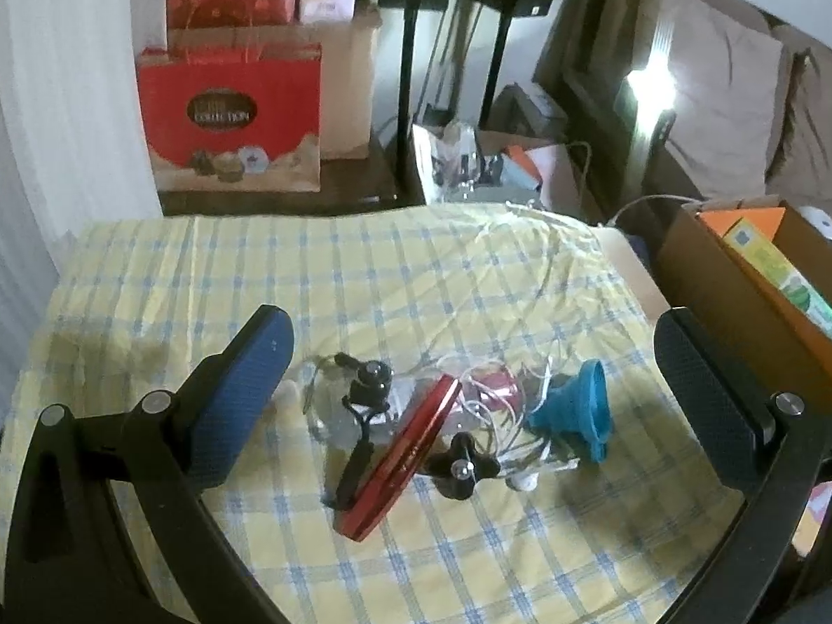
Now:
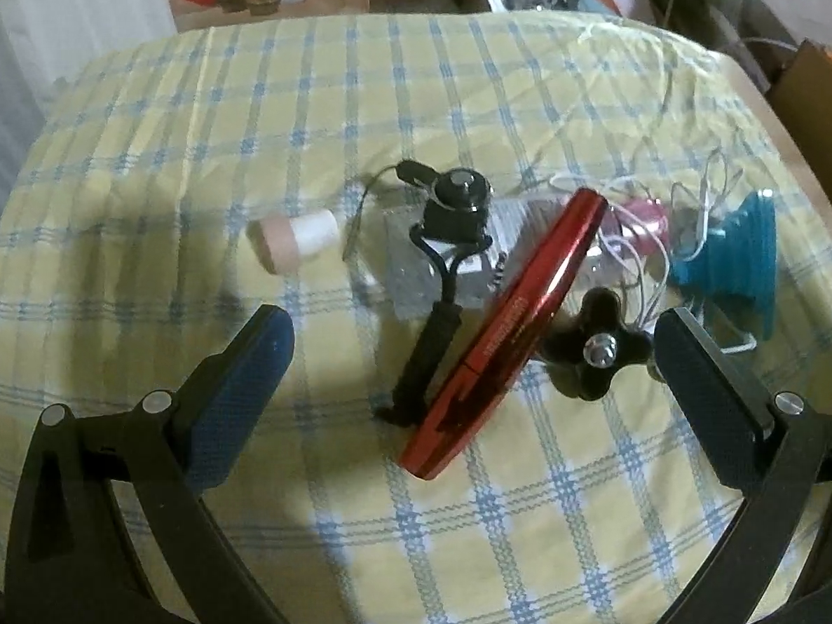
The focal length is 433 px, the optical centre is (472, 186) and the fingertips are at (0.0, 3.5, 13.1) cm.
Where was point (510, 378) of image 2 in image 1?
[403, 483]
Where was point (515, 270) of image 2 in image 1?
[404, 422]
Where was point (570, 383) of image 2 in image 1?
[447, 489]
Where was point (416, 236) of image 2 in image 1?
[345, 402]
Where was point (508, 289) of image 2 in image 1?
[400, 433]
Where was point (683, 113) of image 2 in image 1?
[557, 294]
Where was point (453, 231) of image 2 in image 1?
[368, 399]
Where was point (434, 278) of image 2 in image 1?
[357, 426]
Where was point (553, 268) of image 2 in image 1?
[427, 421]
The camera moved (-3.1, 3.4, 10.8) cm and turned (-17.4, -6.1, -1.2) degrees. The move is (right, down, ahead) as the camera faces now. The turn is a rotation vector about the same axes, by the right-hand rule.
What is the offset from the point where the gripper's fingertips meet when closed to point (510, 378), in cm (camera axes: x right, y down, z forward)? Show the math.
In image 1: (403, 483)
Lens distortion: too large to triangulate
Estimated depth ≈ 13.5 cm
Right of the camera ≈ 1.3 cm
Down from the camera ≈ 6.5 cm
From the fingertips = (right, down, depth) − fingertips = (1.3, 6.5, 13.5) − (0.0, 3.5, 13.1) = (1.3, 3.0, 0.4) cm
Would closing now pinch that exact spot? no
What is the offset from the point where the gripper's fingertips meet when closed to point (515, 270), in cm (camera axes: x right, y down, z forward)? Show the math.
In image 1: (404, 422)
Lens distortion: too large to triangulate
Estimated depth ≈ 15.3 cm
Right of the camera = (x − centre x) × depth ÷ focal length = (515 − 472) × 15.3 ÷ 433 = 1.5 cm
Down from the camera = (y − centre y) × depth ÷ focal length = (270 − 186) × 15.3 ÷ 433 = 3.0 cm
From the fingertips = (right, down, depth) − fingertips = (1.5, 3.0, 15.3) − (0.0, 3.5, 13.1) = (1.5, -0.5, 2.2) cm
Would closing now pinch that exact spot? no
